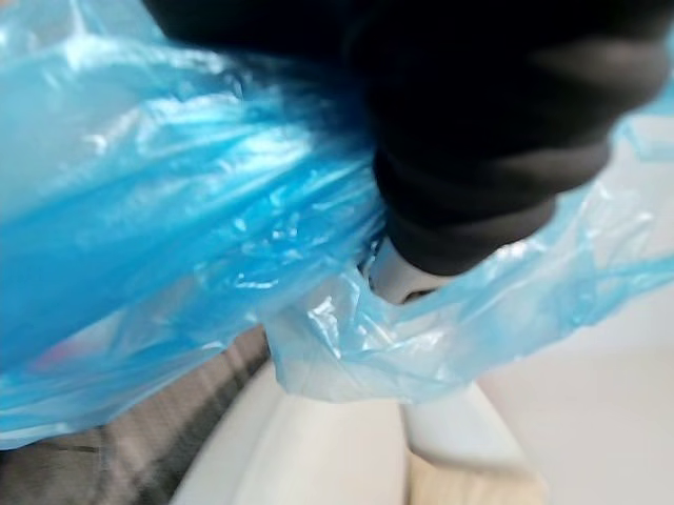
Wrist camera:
<question>camera to pixel x=42, y=330 distance pls
No need to be exact.</question>
<answer>9 cm</answer>
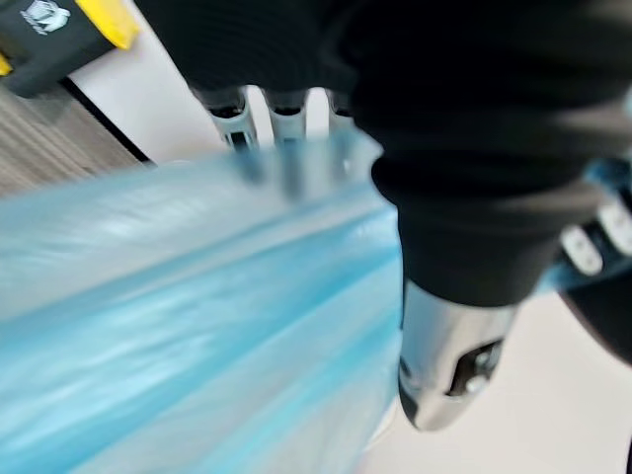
<question>camera to pixel x=339, y=36 distance pls
No need to be exact.</question>
<answer>6 cm</answer>
